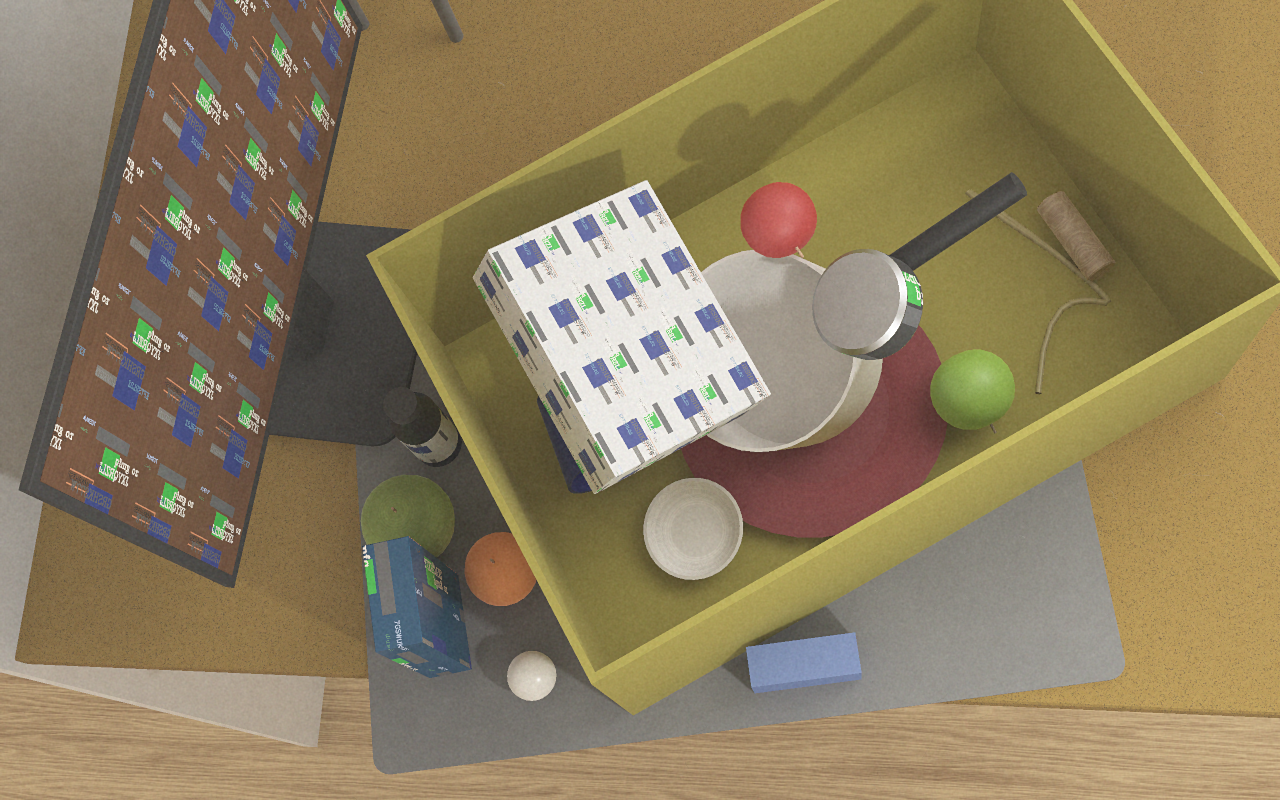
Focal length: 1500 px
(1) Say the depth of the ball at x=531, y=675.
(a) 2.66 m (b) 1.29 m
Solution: (b)
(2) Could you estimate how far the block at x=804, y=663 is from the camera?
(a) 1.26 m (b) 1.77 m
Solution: (a)
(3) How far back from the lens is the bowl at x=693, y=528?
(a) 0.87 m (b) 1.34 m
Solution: (b)
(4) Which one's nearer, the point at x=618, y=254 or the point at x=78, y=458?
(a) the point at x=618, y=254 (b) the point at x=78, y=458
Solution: (b)
